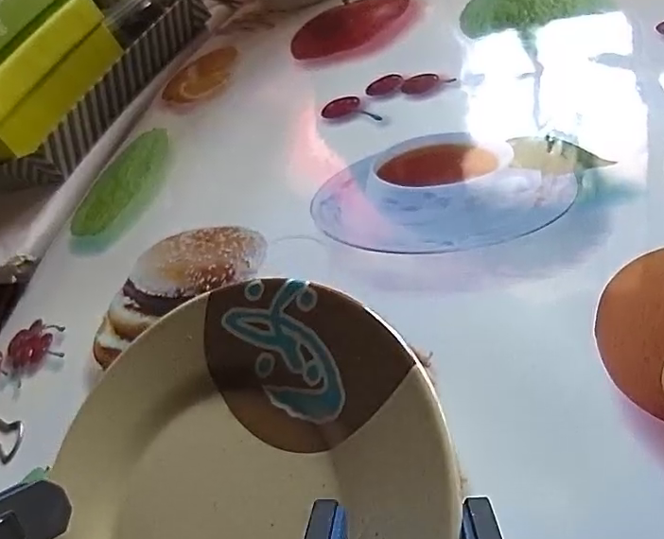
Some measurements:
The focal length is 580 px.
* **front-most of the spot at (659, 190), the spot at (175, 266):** The spot at (659, 190)
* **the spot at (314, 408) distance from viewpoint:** 13.7 cm
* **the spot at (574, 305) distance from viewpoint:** 16.6 cm
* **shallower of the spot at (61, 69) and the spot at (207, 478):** The spot at (207, 478)
